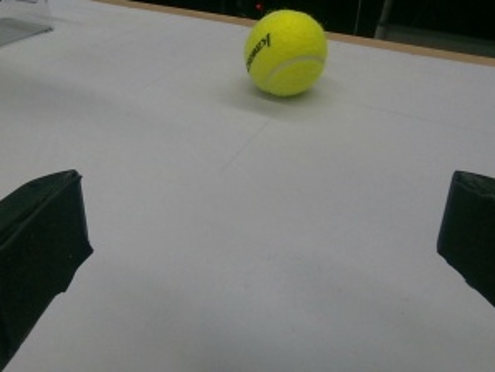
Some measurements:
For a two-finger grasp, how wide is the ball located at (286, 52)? I'd put it at 0.060 m.
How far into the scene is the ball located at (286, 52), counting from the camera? Depth: 0.258 m.
